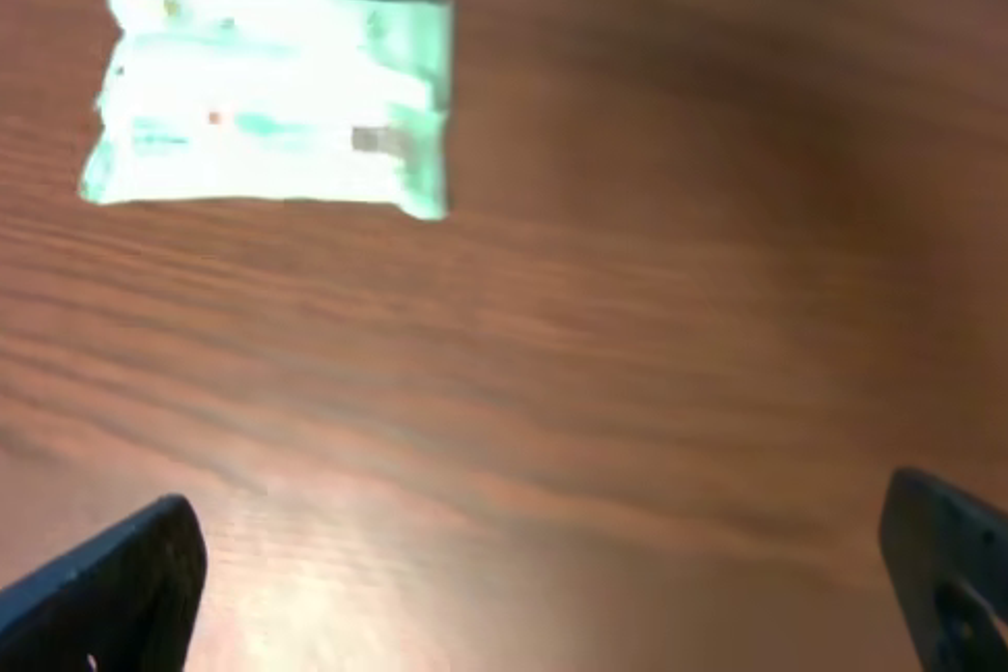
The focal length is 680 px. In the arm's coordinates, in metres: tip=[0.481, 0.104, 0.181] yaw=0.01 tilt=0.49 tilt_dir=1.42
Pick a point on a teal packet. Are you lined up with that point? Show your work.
Teal packet: pixel (276, 92)
Going straight down, the gripper lands at: (490, 402)
Gap right in the image ≈ -0.087 m
Gap up in the image ≈ 0.126 m
Image right, in the arm's axes = (cos(yaw), sin(yaw)) = (cos(0.01), sin(0.01)) = (1.000, 0.010)
Image up, in the arm's axes = (-sin(yaw), cos(yaw)) = (-0.010, 1.000)
Move = gap right × image right + gap up × image up = -0.087 × (1.000, 0.010) + 0.126 × (-0.010, 1.000) = (-0.088, 0.125) m
Target = tip + move = (0.481, 0.104) + (-0.088, 0.125) = (0.393, 0.229) m
Length of the move = √((-0.088)² + 0.125²) = 0.153 m
Lined up (within 0.02 m)? 0.153 ≥ 0.02, so no
